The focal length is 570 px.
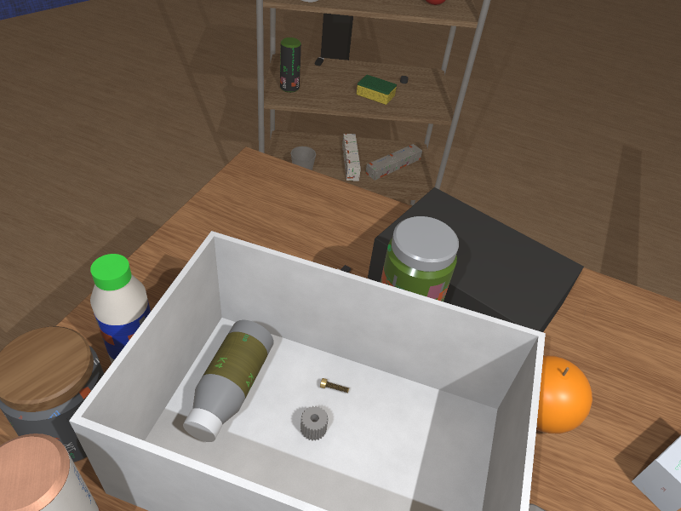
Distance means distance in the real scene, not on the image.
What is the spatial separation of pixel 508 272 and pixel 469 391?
13.2 centimetres

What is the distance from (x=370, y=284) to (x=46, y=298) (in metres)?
1.486

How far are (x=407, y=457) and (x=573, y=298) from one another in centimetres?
29.2

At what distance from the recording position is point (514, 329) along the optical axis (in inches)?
18.36

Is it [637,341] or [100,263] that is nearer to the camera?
[100,263]

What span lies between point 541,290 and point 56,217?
69.73 inches

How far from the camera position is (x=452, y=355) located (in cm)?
51.4

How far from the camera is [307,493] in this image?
0.474m

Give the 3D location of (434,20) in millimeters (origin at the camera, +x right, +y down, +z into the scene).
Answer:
(220, -548, 1332)

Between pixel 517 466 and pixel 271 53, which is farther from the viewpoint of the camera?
pixel 271 53

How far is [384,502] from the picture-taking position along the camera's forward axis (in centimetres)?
47.5

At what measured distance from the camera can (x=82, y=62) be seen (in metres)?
2.626

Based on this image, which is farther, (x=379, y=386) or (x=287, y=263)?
(x=379, y=386)

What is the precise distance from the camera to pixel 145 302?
0.501m

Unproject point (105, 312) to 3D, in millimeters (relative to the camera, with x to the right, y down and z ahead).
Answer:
(-198, 48, 481)

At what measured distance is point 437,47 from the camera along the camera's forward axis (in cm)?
306.3

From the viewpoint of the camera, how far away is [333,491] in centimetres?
47.7
